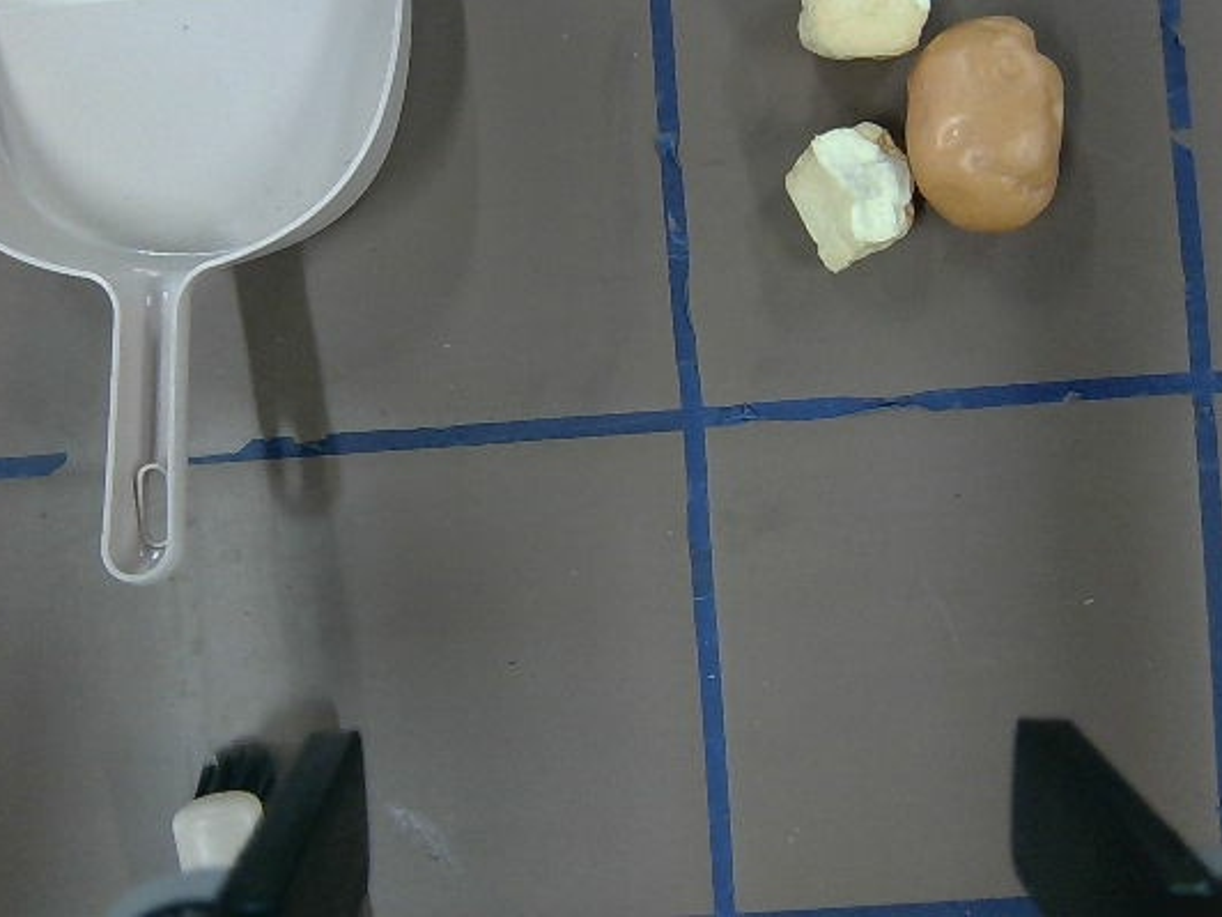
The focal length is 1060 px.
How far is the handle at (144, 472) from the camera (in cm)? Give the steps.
True span ≈ 13.0 cm
Edge pixels: (140, 582), (152, 275)
Span in pixels = √((152 − 140)² + (582 − 275)²) = 307 px
Depth = focal length × true span ÷ span in pixels = 1060 × 13.0 ÷ 307 = 44.9 cm
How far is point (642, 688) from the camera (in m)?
0.502
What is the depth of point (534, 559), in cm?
50.5
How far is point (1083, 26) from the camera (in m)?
0.498
